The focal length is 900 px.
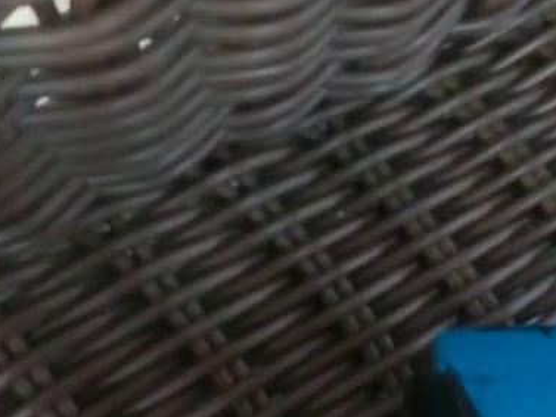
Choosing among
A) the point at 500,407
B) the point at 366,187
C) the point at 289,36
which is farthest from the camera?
the point at 366,187

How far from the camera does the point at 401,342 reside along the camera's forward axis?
15.1 centimetres

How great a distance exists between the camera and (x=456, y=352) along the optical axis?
119mm

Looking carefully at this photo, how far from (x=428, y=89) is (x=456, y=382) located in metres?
0.063

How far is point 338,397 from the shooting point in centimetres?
14.7

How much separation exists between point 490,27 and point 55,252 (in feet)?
0.280

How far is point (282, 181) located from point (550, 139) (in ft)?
0.173

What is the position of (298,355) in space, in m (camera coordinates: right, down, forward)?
(0.003, 0.024, 0.146)

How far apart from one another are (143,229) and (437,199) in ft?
0.168

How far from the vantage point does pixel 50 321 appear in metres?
0.136

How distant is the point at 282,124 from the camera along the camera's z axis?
0.148 m

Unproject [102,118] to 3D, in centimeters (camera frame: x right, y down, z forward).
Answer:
(-2.4, -1.2, 12.4)

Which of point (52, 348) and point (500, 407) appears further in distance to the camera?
point (52, 348)

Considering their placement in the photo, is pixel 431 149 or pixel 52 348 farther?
pixel 431 149

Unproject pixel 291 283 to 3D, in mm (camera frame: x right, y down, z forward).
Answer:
(2, 12, 147)

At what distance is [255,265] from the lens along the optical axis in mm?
146

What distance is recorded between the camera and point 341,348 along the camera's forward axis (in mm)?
148

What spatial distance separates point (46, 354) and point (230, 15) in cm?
5.7

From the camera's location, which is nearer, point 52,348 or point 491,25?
point 52,348

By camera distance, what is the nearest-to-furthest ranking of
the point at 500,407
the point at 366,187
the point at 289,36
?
the point at 500,407, the point at 289,36, the point at 366,187

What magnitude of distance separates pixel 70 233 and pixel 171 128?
0.073ft

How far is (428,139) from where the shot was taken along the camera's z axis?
15.8cm

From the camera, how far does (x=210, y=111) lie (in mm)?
138
